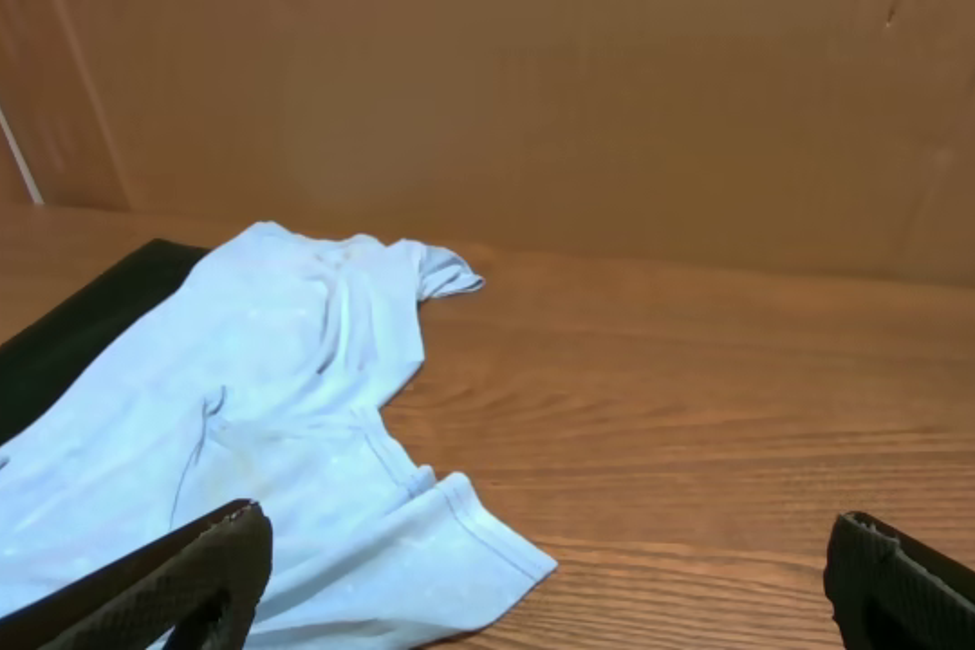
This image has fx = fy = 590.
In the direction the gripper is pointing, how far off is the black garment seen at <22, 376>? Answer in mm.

I'd say 230 mm.

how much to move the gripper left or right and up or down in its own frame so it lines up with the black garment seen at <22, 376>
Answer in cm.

Move the gripper 32.1 cm to the left and 11.0 cm down.

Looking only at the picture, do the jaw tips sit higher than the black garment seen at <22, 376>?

No.

